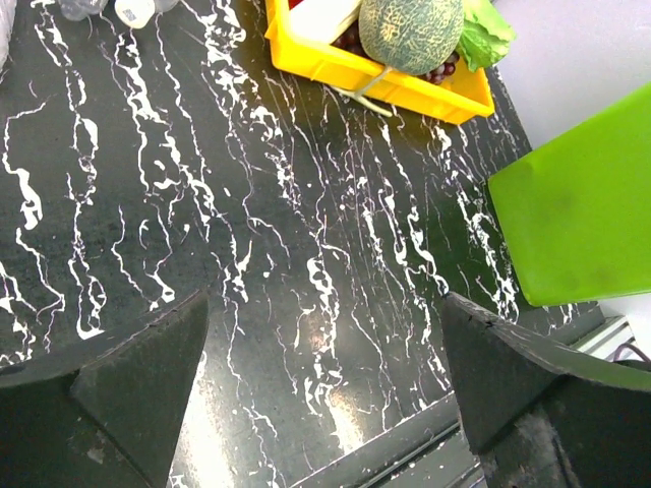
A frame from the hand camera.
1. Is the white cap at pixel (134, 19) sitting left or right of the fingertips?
Left
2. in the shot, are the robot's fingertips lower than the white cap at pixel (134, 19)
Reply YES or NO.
YES
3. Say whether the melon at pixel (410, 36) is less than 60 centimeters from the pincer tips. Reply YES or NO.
YES
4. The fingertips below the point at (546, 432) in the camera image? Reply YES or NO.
NO
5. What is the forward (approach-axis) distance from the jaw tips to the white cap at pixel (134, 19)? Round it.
Around 0.33 meters
